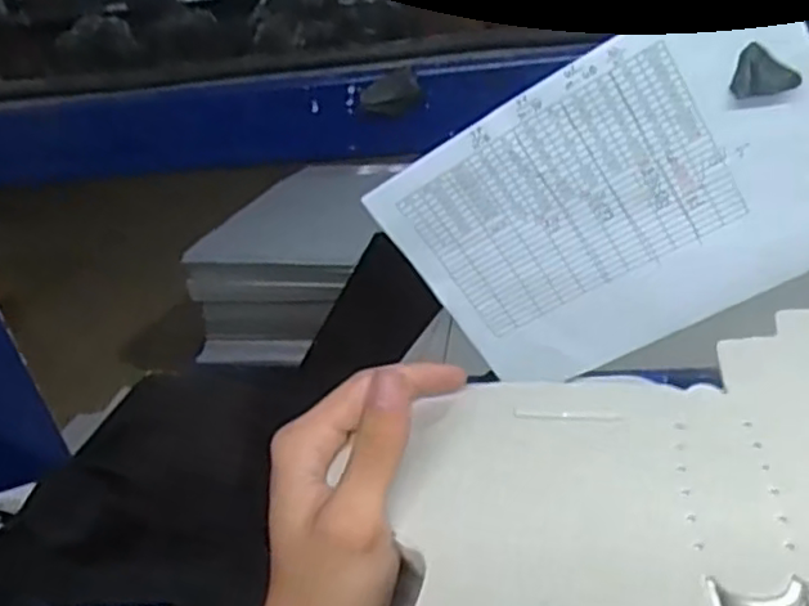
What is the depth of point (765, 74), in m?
0.450
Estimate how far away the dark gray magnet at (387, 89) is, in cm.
48.3
